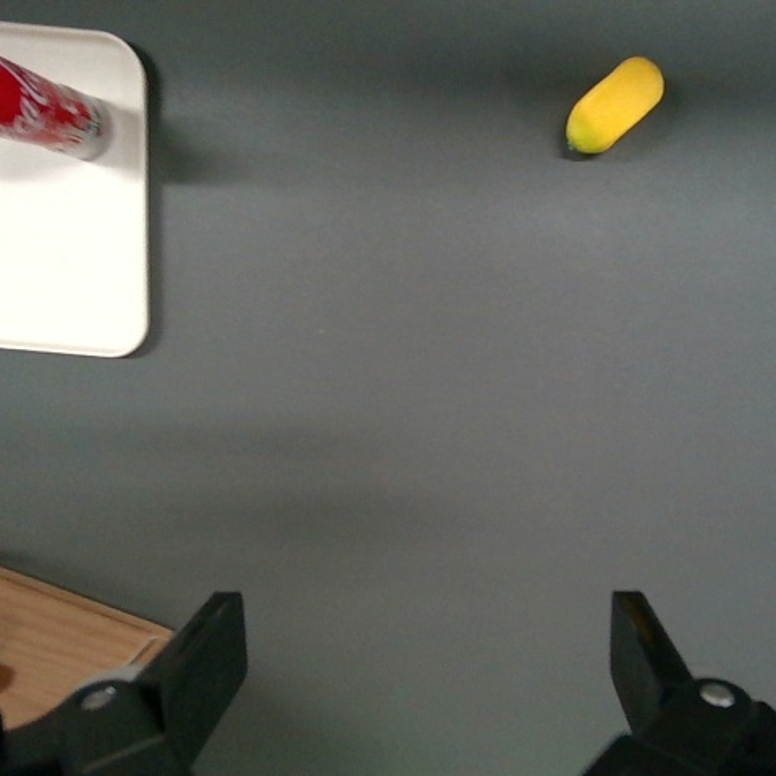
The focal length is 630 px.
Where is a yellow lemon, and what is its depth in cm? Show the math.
Pixel: (626, 96)
Edge pixels: (596, 86), (631, 126)
Span in the image = sqrt((631 - 596)^2 + (126 - 86)^2) = 53 px
Actual span: about 4.1 cm
Distance = focal length * actual span / span in the image = 630 * 4.1 / 53 = 48.7 cm
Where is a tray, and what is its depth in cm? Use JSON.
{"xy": [41, 230], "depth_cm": 53.7}
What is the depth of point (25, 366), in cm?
56.1
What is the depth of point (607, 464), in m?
0.58
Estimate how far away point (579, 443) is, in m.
0.57
